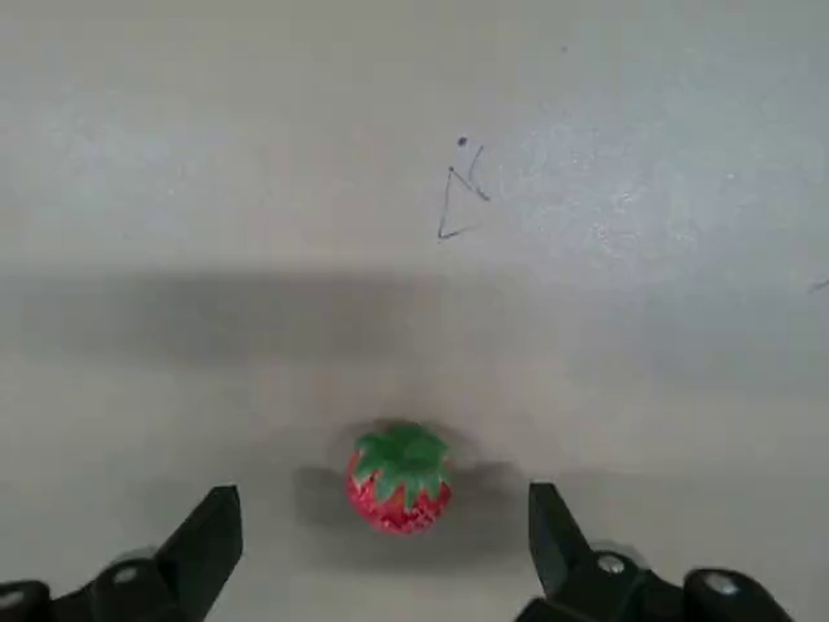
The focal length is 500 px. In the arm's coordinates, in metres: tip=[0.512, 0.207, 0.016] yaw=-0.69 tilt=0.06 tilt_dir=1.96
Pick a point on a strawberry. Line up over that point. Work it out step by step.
Strawberry: at (398, 477)
Where the gripper would land: (388, 488)
Offset right in the picture ≈ 0.004 m
Offset up in the picture ≈ 0.007 m
Picture right, in the arm's axes = (cos(yaw), sin(yaw)) = (cos(-0.69), sin(-0.69)) = (0.771, -0.637)
Picture up, in the arm's axes = (-sin(yaw), cos(yaw)) = (0.637, 0.771)
Move = offset right × picture right + offset up × picture up = 0.004 × (0.771, -0.637) + 0.007 × (0.637, 0.771) = (0.008, 0.003) m
New position = tip + move = (0.512, 0.207) + (0.008, 0.003) = (0.520, 0.210) m
Distance to move = √(0.008² + 0.003²) = 0.009 m
Lined up already (within 0.02 m)? 0.009 < 0.02, so yes
